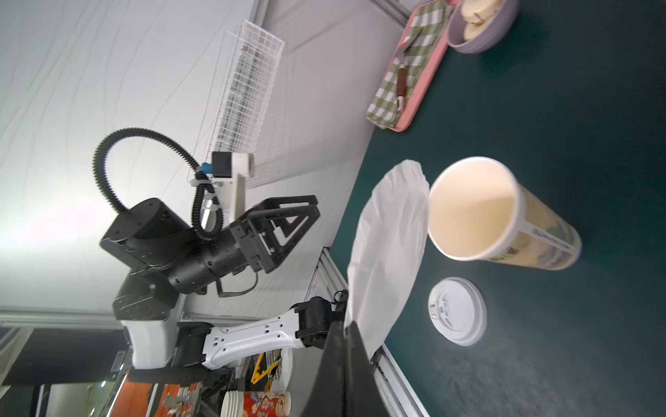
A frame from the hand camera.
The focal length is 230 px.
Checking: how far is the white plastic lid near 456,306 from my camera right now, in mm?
347 mm
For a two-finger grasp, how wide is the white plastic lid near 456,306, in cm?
8.1 cm
